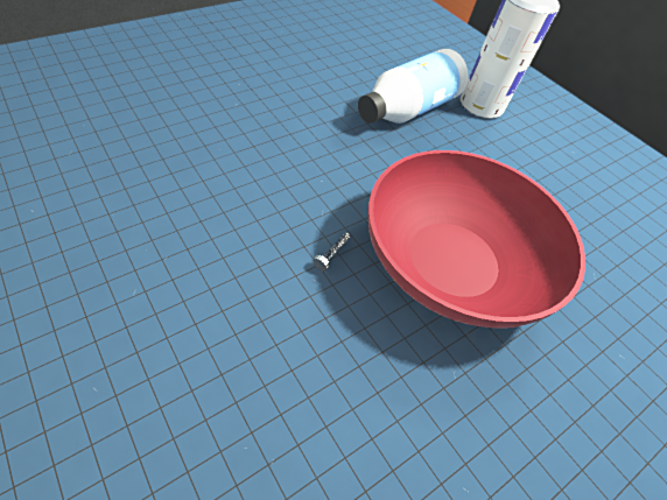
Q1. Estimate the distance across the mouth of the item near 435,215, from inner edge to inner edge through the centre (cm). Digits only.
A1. 16.4

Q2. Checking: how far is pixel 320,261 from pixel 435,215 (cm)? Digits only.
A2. 12.6

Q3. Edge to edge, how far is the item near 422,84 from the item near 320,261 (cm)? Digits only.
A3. 14.5

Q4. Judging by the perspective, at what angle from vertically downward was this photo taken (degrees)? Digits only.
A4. 37

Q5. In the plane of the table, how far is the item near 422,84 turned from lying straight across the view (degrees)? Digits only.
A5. 41

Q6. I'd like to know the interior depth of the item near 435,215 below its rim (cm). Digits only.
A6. 4.8

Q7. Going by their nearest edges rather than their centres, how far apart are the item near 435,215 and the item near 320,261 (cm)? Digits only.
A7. 2.5

